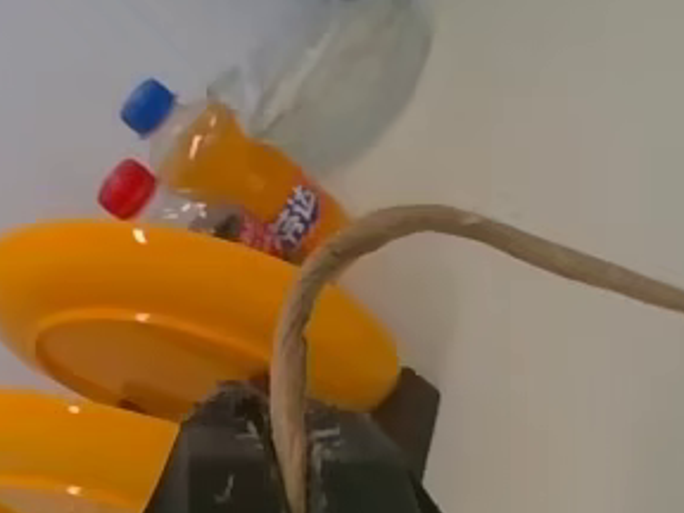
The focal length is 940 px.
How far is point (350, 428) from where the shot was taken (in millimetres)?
80

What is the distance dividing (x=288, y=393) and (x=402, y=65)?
54.7cm

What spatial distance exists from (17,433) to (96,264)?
0.071 m

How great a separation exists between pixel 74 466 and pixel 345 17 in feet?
1.438

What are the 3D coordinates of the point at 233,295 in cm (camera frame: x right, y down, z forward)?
(-4.0, 1.5, 34.6)

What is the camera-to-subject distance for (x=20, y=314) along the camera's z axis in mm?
371

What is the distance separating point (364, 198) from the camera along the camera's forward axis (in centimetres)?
57.5

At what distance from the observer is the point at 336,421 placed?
8.1cm

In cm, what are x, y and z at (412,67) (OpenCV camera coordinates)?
(4.2, -11.9, 62.5)

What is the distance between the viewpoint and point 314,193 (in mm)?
521

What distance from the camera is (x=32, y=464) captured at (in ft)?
1.018

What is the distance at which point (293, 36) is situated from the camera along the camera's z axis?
72.3 centimetres

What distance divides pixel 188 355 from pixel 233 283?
45 mm

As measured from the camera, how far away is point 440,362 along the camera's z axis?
44.1 cm

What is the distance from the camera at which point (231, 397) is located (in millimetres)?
86

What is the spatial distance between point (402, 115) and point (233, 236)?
197 mm

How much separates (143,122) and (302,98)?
0.588 ft

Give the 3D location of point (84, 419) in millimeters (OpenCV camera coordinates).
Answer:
(-85, 54, 298)
